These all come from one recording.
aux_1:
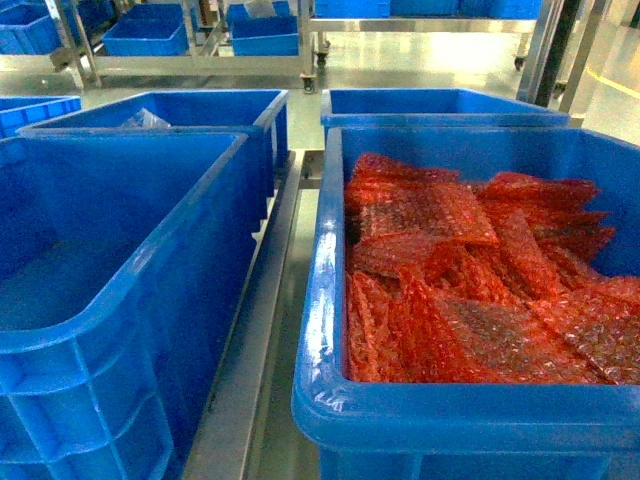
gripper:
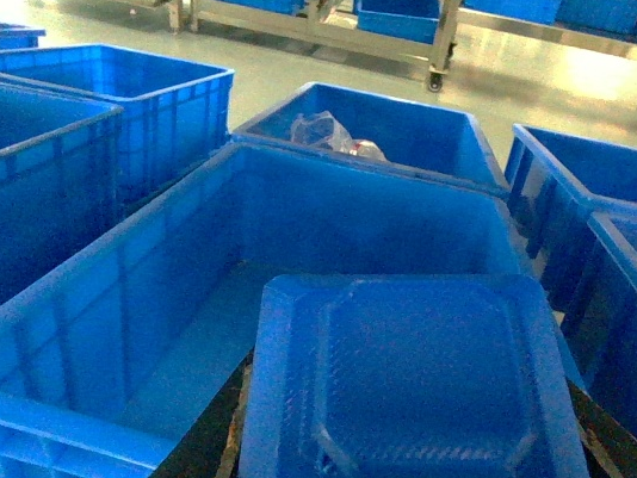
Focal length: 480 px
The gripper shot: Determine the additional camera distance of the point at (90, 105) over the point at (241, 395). Approx. 22.6 inches
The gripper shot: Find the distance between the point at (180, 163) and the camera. Approx. 34.7 inches
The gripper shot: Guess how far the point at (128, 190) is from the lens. Approx. 28.6 inches
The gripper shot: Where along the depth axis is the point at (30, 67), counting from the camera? Approx. 35.2 inches
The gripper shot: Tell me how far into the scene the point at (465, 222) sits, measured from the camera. Approx. 21.9 inches
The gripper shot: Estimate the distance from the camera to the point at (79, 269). Approx. 12.1 inches
